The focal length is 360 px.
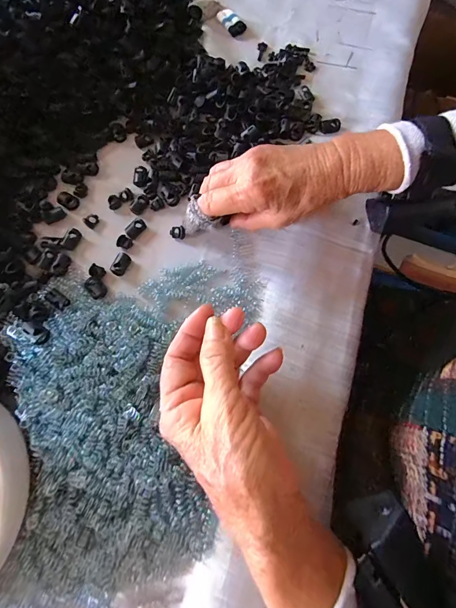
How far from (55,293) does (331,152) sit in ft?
0.842

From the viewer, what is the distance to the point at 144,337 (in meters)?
0.306

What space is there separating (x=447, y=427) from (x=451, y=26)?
2.370 ft

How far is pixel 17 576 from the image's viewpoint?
29.0 centimetres

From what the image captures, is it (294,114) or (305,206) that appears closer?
(305,206)

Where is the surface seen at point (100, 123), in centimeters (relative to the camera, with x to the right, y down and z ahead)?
(-13.8, -19.8, 34.8)

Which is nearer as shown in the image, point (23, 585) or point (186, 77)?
point (23, 585)

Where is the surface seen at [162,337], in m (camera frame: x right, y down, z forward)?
(-0.054, 0.021, 0.306)

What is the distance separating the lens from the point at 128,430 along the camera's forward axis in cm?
28.8

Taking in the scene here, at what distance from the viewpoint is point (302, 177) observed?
26.0 centimetres

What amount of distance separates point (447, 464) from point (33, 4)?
53.5 centimetres

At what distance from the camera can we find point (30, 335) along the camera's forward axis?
282 mm

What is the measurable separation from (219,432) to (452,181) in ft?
0.820

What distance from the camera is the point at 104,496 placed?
0.921 ft

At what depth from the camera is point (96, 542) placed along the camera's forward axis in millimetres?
280

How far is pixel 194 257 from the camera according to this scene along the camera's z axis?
0.333m

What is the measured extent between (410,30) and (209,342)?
0.433m

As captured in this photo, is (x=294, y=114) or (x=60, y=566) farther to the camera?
(x=294, y=114)

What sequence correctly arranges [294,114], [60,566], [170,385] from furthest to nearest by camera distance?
[294,114], [60,566], [170,385]

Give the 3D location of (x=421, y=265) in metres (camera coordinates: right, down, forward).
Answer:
(0.299, -0.070, 0.552)

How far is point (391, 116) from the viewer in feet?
1.122

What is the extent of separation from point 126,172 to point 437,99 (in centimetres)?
60.5

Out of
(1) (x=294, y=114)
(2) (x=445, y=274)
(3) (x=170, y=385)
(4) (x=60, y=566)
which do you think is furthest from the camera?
(2) (x=445, y=274)
